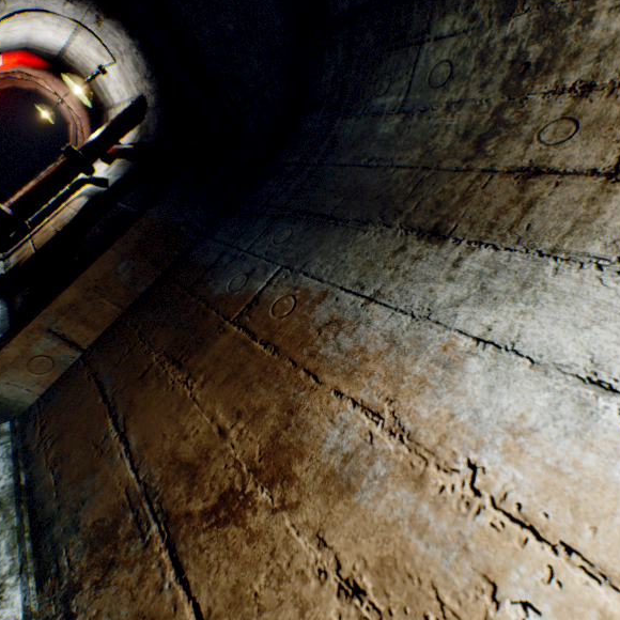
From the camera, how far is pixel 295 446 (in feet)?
3.23

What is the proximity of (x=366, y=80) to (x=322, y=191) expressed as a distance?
0.70 metres

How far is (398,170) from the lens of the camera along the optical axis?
5.16 feet

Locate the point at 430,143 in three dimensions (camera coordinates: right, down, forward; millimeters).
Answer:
(529, -729, 1531)

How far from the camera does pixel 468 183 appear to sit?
4.30 feet

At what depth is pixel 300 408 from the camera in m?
1.05

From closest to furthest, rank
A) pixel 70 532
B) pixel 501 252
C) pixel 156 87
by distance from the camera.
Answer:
pixel 501 252 < pixel 70 532 < pixel 156 87

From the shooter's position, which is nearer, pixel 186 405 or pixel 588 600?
pixel 588 600

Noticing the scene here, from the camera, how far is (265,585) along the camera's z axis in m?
0.80

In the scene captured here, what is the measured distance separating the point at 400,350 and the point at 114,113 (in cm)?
668

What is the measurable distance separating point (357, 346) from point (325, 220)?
75cm

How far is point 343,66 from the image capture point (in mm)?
2043

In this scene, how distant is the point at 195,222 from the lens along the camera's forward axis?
213cm

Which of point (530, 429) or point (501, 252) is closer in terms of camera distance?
point (530, 429)

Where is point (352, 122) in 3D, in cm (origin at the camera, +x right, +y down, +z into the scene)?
(23, -104, 194)

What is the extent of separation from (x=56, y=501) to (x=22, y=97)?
11692 millimetres

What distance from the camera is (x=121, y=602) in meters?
0.93

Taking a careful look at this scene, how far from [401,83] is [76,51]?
561 cm

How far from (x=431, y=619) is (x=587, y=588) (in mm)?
276

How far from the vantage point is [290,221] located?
1.77 m

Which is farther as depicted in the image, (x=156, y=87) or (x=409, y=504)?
(x=156, y=87)

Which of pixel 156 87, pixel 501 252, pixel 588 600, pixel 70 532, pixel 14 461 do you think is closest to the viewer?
pixel 588 600

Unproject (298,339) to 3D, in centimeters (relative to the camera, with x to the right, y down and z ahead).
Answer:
(-4, 11, 124)
